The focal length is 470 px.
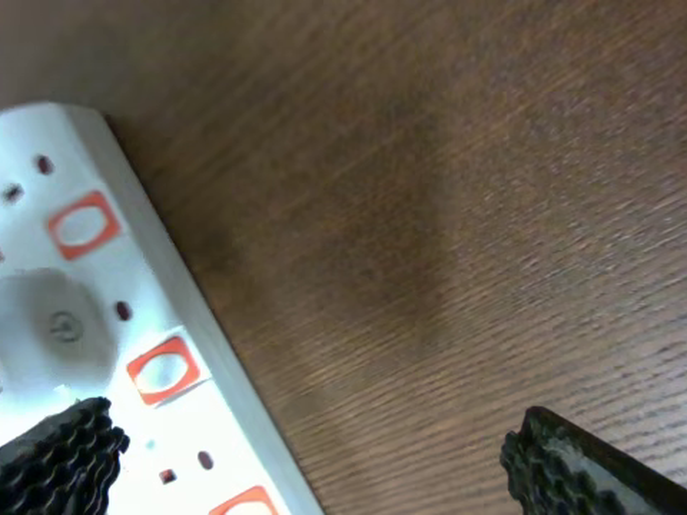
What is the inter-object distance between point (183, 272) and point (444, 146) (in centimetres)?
9.4

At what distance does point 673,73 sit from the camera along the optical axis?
0.118 metres

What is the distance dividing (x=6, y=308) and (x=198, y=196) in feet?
0.217

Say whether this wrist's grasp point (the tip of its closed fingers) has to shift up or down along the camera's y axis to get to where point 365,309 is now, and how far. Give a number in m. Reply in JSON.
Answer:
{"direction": "up", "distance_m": 0.018}

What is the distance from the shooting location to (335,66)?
141 millimetres

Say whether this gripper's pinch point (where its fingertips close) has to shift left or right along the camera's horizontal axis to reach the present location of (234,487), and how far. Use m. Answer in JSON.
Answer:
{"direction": "left", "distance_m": 0.029}

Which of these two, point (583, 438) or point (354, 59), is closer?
point (583, 438)

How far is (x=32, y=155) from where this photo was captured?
0.144 metres

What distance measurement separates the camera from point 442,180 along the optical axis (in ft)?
0.447

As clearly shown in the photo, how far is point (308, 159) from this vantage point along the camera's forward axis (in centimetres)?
14.6

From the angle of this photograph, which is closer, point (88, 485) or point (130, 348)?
point (88, 485)

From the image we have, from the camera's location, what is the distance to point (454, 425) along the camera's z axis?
14.6 centimetres

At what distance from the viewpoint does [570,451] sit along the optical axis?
7.7 centimetres

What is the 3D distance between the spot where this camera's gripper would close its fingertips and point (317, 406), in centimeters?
6.5

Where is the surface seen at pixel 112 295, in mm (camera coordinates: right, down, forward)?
(-73, 12, 143)

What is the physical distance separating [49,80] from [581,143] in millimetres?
185

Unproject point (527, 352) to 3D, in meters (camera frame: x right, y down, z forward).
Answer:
(0.053, 0.028, 0.137)

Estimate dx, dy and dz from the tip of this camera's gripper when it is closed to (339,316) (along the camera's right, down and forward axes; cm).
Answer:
(0.4, -1.5, 5.6)

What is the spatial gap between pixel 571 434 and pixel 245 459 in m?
0.100

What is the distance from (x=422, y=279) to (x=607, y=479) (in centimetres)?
8.0

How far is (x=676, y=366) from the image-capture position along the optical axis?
12.7 cm

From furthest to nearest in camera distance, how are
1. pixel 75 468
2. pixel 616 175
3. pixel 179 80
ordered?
pixel 179 80 → pixel 616 175 → pixel 75 468

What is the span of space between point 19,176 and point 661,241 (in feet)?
0.628

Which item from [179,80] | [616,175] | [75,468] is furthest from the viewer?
[179,80]

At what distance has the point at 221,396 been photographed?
144 mm

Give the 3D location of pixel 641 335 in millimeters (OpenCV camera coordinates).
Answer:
(80, 21, 128)
